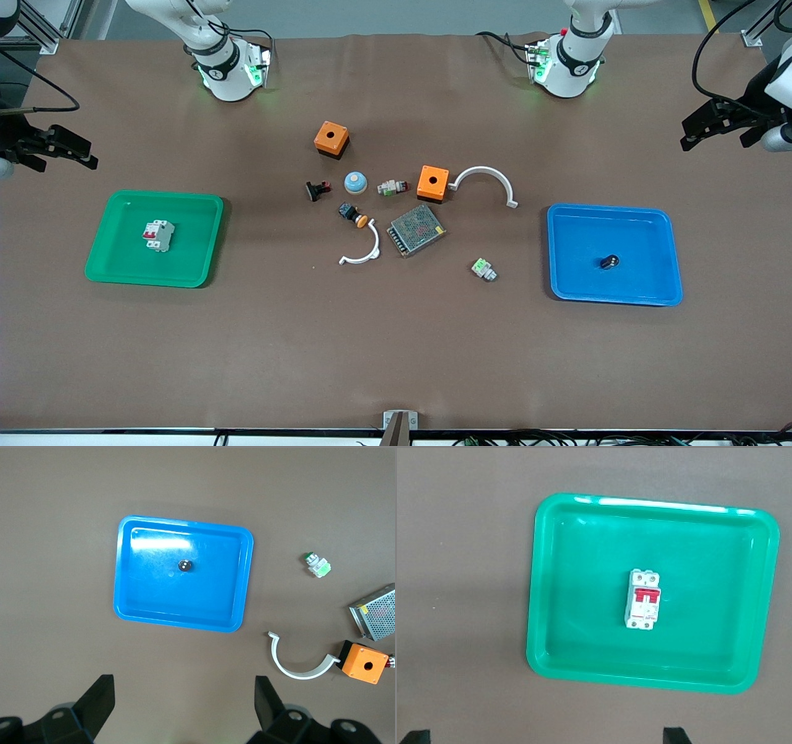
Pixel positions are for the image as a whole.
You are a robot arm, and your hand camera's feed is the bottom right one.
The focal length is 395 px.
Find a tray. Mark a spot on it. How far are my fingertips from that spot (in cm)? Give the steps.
Where the fingertips would meet: pixel (547, 735), depth ≈ 16.4 cm
Tray: pixel (551, 651), depth ≈ 59.2 cm
Forward = object depth - fingertip depth = 59.2 - 16.4 = 42.8 cm
Right of the fingertips ≈ -2.3 cm
Down from the fingertips ≈ 2.9 cm
Straight-line distance = sqrt(forward^2 + right^2 + down^2) = sqrt(42.8^2 + (-2.3)^2 + 2.9^2) = 43.0 cm
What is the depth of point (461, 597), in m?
0.586
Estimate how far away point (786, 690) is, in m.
0.584
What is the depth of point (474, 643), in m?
0.596
